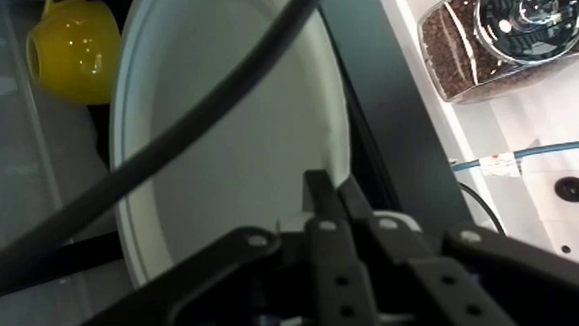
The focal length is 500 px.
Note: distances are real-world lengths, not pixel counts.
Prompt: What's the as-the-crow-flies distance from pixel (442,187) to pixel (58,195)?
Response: Roughly 14.8 inches.

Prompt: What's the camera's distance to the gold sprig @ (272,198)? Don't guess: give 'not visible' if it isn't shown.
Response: not visible

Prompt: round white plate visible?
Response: Yes.

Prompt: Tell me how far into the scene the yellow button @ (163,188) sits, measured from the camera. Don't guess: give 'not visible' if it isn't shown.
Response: not visible

